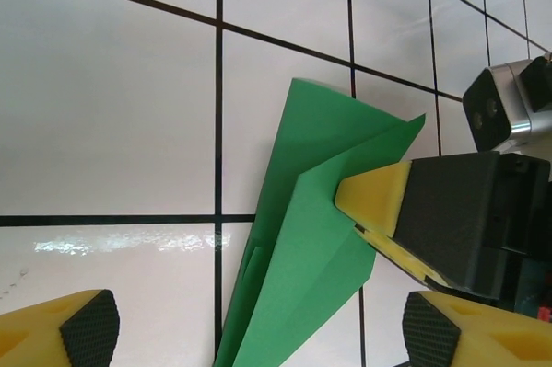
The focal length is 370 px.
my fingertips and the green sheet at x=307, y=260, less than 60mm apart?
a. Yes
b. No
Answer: b
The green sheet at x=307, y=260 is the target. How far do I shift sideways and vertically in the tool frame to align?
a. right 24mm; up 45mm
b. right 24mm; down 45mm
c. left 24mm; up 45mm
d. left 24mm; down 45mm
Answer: b
